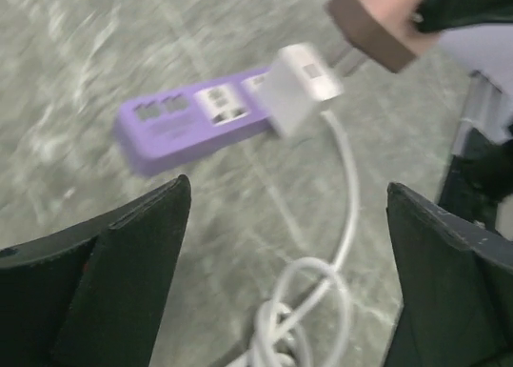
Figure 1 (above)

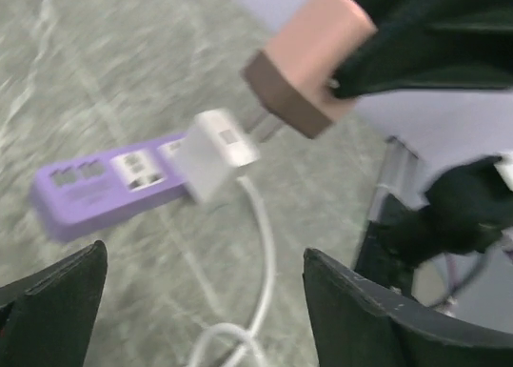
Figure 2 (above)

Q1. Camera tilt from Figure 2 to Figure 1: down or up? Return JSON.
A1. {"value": "down"}

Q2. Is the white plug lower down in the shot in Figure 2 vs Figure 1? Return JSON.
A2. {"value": "yes"}

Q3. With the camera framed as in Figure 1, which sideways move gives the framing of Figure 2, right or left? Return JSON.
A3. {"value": "right"}

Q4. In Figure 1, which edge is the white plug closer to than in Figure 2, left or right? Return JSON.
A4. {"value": "right"}

